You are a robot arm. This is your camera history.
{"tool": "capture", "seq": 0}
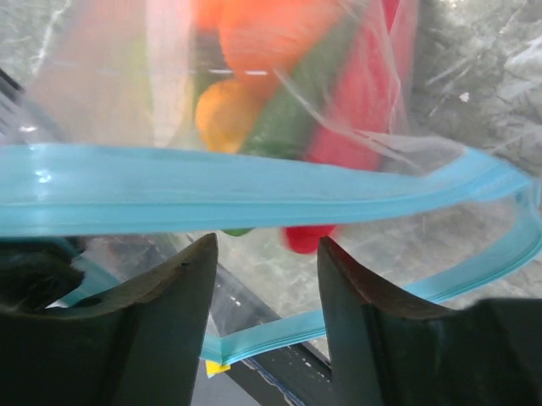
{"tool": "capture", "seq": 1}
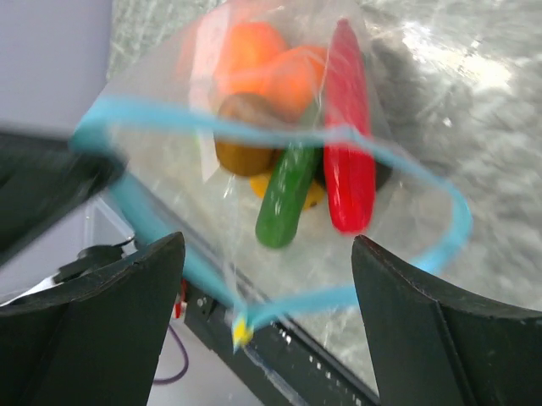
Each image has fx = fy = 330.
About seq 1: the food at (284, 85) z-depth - 25 centimeters.
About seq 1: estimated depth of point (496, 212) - 24 centimeters.
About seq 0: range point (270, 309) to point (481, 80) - 27 centimeters.
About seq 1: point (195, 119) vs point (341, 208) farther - Point (341, 208).
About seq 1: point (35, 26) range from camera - 47 centimeters.
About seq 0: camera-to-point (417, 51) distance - 20 centimeters.
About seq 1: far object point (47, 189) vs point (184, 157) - Point (184, 157).
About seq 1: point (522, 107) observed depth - 22 centimeters.
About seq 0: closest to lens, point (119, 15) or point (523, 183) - Point (523, 183).
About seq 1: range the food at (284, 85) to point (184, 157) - 25 centimeters.
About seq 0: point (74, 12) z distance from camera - 32 centimeters.
